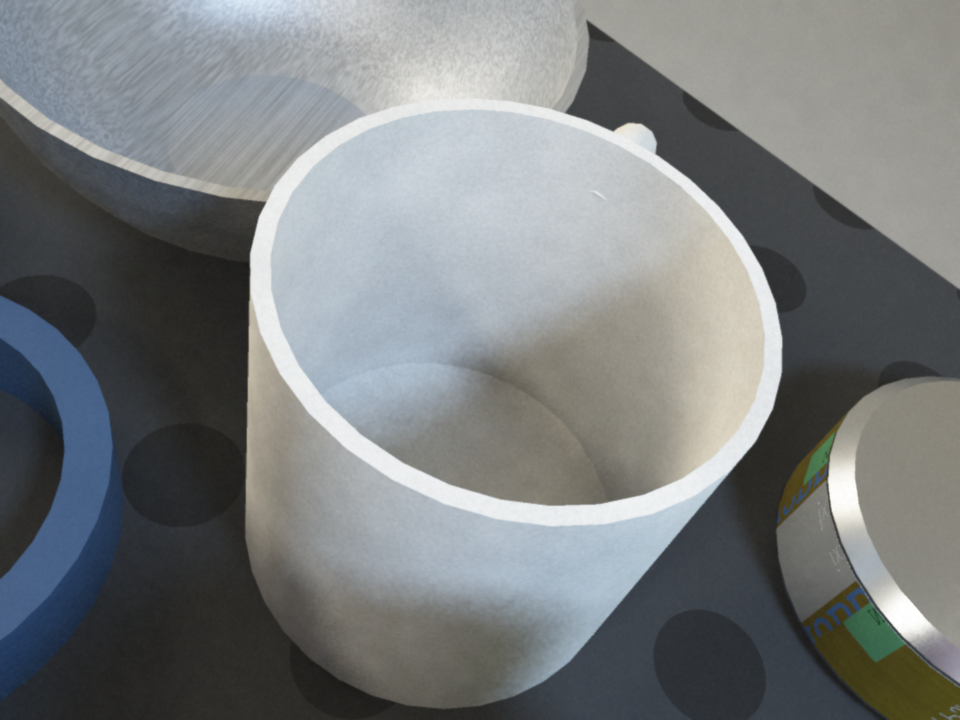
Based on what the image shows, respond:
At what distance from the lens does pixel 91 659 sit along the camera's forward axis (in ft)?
0.633

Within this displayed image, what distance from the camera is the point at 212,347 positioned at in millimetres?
241

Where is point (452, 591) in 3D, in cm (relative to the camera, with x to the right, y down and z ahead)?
(-0.4, 3.6, 15.2)

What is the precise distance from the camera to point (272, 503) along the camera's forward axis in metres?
0.169

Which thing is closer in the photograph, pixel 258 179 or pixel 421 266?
pixel 421 266

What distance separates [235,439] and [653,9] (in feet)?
5.254

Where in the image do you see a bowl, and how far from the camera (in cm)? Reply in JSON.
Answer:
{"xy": [251, 90], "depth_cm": 29.2}

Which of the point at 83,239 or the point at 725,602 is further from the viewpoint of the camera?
the point at 83,239

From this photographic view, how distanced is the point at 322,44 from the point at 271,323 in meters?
0.188

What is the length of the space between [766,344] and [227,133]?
0.181 m

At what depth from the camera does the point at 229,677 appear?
19.6 centimetres

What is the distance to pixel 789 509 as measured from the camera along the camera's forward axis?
0.234 m

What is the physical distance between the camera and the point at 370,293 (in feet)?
0.703

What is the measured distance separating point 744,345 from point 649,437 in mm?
46

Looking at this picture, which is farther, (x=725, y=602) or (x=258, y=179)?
(x=258, y=179)

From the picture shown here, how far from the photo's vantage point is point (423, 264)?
0.214 m

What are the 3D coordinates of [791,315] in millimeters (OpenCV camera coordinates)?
(93, -13, 289)

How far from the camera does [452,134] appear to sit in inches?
7.23
